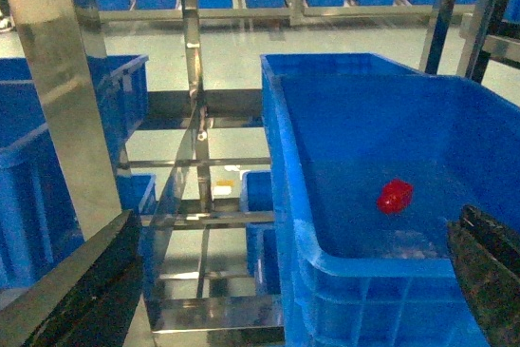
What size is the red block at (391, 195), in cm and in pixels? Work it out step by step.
Physical span ≈ 4.6 cm
Edges: (381, 191), (409, 204)
Span in the image = √((409 − 381)² + (204 − 191)²) = 31 px
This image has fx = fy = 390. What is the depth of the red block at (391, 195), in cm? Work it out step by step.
Depth = focal length × physical span ÷ span in the image = 390 × 4.6 ÷ 31 = 57.9 cm
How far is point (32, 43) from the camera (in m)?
0.23
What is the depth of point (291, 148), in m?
0.38
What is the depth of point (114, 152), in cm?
28.5
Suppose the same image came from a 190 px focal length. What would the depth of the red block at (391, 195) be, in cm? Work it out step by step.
Depth = focal length × physical span ÷ span in the image = 190 × 4.6 ÷ 31 = 28.2 cm
